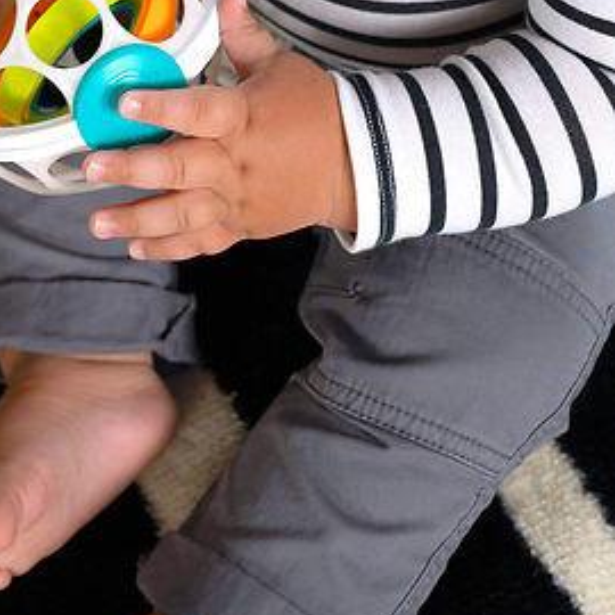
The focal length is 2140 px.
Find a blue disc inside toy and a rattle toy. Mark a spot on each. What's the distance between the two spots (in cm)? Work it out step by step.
Blue disc inside toy: pixel (112, 92), depth ~ 68.2 cm
Rattle toy: pixel (62, 42), depth ~ 70.6 cm
Difference in the image plane ~ 2.4 cm
Depth difference = 70.6 - 68.2 = 2.4 cm
Straight-line distance = sqrt(difference in the image plane**2 + depth difference**2) = sqrt(2.4**2 + 2.4**2) = 3.4 cm
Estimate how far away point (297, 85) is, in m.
0.73
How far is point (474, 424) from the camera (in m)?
0.78
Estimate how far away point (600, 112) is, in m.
0.73
